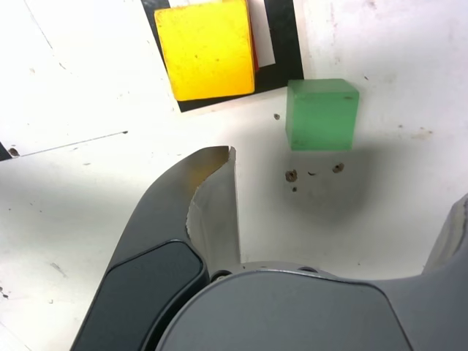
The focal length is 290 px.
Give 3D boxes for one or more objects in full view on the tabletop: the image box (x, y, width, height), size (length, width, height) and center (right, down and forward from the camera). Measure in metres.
green cube: [286, 79, 73, 72], [0.042, 0.039, 0.042], [0.057, -0.045, 0.200] m

